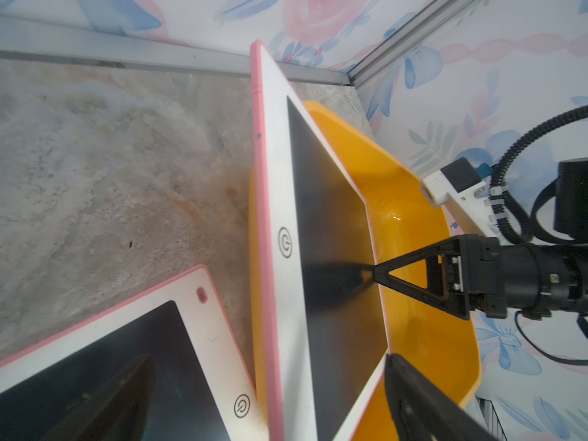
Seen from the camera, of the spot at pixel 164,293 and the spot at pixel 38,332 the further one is the spot at pixel 164,293.
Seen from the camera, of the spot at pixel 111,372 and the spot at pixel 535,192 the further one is the spot at pixel 535,192.
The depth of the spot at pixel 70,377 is 0.105 m.
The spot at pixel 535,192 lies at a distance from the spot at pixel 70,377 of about 0.626 m.
